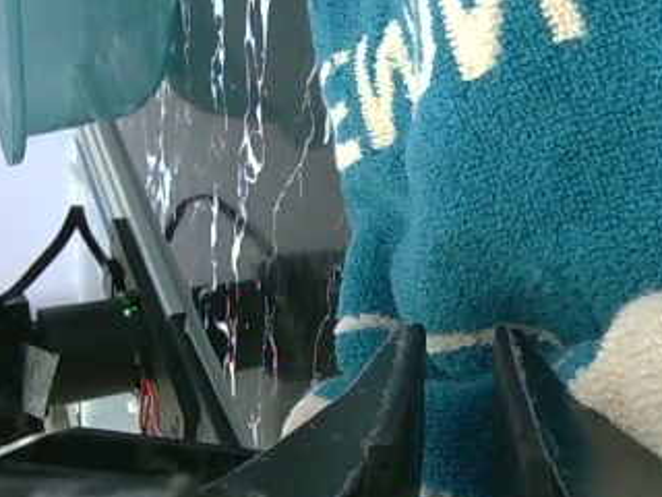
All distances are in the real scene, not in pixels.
* **measured distance the point at (x=207, y=166) to the point at (x=13, y=189):** 47.2 cm
* **far object the point at (x=660, y=63) vs the point at (x=656, y=483):** the point at (x=660, y=63)
* **deeper object, the point at (x=207, y=166) vs the point at (x=578, y=77):** the point at (x=207, y=166)
